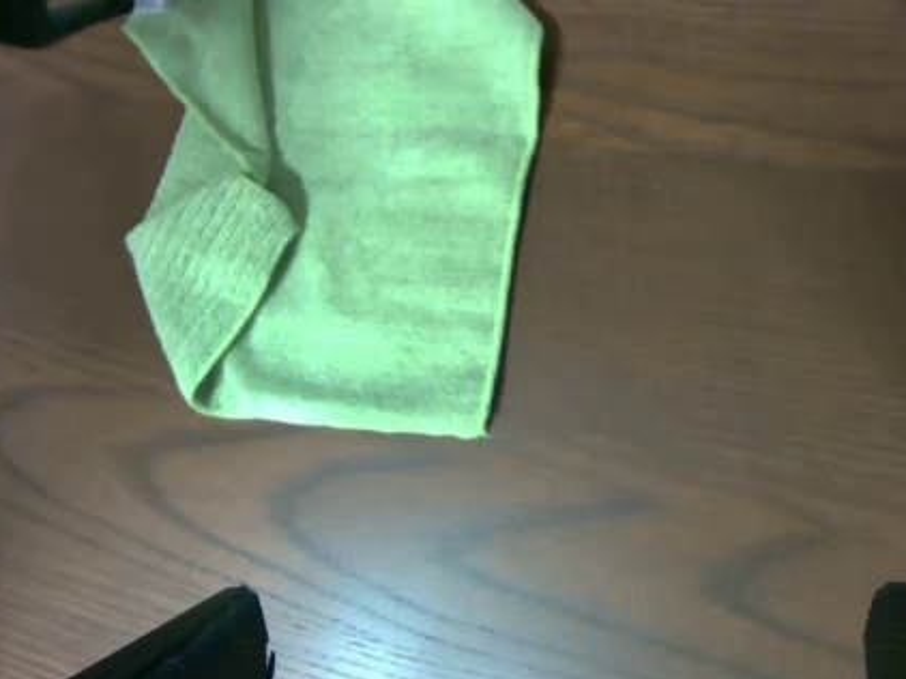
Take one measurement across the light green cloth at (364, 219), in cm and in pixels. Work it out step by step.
Real span: about 21.3 cm
Endpoints: (144, 219), (518, 219)
Apparent span = 518 - 144 = 374 px
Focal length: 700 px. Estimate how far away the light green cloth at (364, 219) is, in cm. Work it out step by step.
Distance = focal length * real span / apparent span = 700 * 21.3 / 374 = 39.9 cm
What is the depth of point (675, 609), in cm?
33.4
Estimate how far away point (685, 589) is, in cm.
33.4
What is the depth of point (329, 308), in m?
0.387
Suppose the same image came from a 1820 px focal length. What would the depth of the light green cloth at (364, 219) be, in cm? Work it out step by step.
Distance = focal length * real span / apparent span = 1820 * 21.3 / 374 = 103.7 cm
